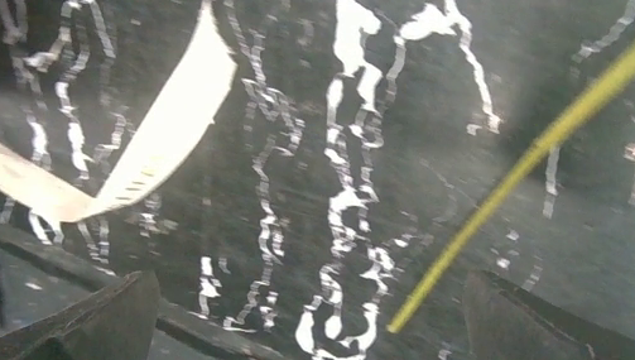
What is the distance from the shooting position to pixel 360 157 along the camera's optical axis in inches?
9.42

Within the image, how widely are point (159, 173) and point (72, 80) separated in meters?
0.07

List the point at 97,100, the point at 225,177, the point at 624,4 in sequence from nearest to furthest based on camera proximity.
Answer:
the point at 624,4 < the point at 225,177 < the point at 97,100

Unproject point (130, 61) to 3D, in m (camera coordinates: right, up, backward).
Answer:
(-0.095, 0.060, -0.280)

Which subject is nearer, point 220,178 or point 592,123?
point 592,123

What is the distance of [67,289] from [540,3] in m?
0.35

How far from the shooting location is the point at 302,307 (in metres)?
0.28

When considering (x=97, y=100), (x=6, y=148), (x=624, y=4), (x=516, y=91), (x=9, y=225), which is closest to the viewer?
(x=624, y=4)

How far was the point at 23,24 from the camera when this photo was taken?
0.31 m

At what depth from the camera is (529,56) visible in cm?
19.5

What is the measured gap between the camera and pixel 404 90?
8.67 inches

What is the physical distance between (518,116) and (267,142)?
11.2cm

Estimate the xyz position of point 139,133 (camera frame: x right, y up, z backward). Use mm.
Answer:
(-90, 23, -277)

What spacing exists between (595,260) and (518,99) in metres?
0.07

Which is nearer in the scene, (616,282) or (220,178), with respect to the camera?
(616,282)

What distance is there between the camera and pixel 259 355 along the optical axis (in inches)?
12.46

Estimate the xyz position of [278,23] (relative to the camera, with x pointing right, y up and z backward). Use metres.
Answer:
(-0.017, 0.066, -0.235)

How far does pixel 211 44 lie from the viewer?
253mm

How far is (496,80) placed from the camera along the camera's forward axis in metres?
0.20

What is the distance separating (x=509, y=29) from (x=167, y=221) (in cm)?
20.5

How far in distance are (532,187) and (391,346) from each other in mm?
108

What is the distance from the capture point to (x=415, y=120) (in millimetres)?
222

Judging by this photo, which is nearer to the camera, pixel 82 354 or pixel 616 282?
pixel 82 354
